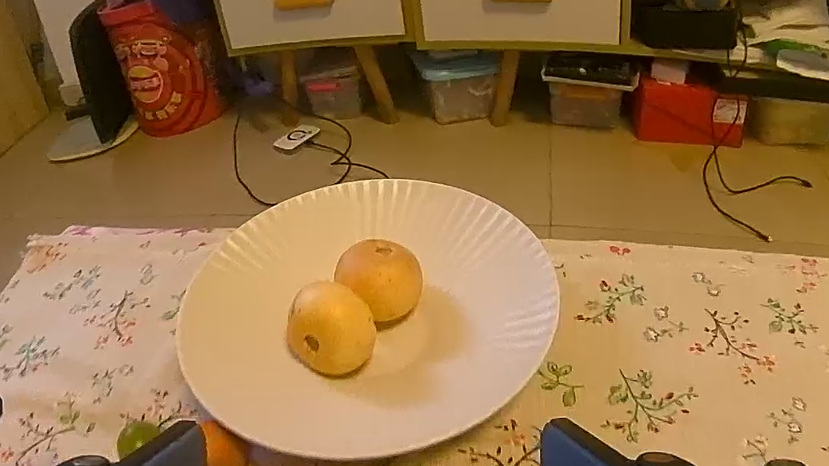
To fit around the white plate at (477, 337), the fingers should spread 21 cm.
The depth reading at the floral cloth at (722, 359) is 29 cm.
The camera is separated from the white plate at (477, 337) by 32 cm.
